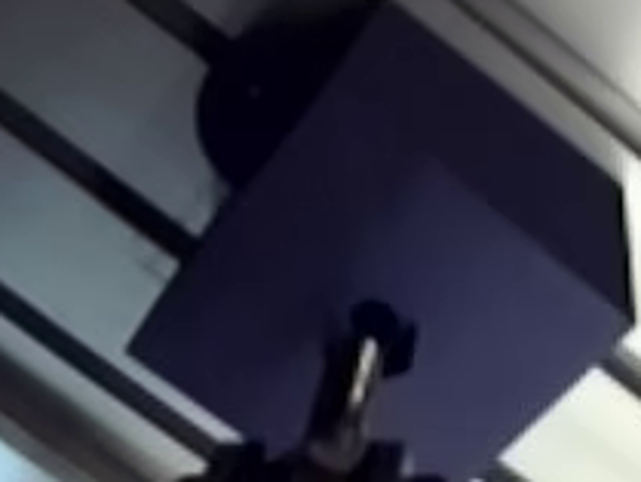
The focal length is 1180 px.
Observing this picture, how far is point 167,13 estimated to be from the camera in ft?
0.958

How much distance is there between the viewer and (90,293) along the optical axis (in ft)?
1.061

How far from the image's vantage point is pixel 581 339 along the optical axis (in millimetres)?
222

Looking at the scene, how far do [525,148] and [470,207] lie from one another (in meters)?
0.044

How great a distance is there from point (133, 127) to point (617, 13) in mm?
124

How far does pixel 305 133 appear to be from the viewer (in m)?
0.215

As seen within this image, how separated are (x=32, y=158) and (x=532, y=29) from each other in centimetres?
13.5

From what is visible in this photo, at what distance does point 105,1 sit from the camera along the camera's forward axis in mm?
288

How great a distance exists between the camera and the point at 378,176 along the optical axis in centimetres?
21.6

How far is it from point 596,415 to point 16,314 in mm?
168

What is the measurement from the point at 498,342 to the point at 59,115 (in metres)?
0.139

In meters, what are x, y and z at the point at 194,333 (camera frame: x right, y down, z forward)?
(-0.025, 0.018, 0.237)

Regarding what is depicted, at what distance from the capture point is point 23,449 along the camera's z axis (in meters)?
0.338

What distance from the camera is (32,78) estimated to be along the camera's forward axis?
0.299 metres

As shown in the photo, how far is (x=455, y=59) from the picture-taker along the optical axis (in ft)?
0.870

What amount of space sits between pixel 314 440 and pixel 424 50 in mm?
110

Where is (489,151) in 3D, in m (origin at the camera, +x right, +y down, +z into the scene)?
(0.034, -0.018, 0.235)

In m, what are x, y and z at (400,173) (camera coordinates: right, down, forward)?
(0.015, -0.012, 0.215)
